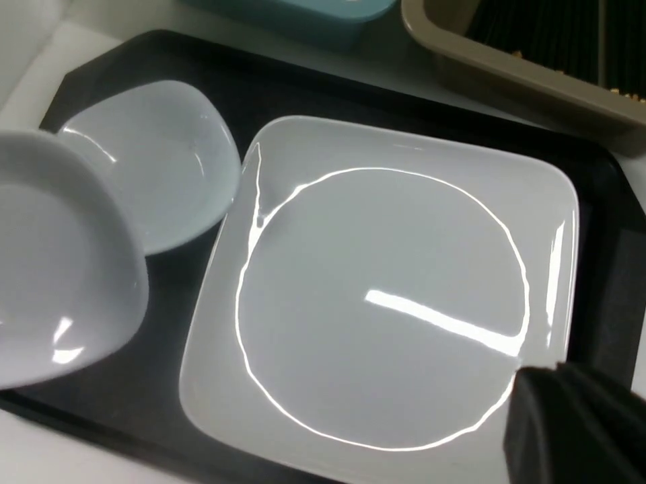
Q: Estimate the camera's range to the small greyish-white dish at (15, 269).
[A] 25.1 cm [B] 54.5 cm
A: A
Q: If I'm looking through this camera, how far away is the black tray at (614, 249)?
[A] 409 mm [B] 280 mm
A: A
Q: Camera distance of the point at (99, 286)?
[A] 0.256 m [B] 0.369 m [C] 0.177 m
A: A
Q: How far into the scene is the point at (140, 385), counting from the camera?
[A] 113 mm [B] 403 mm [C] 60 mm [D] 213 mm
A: B
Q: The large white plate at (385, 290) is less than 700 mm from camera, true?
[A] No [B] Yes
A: B
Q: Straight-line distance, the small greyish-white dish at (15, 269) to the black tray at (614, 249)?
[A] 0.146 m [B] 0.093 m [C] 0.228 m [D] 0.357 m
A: D
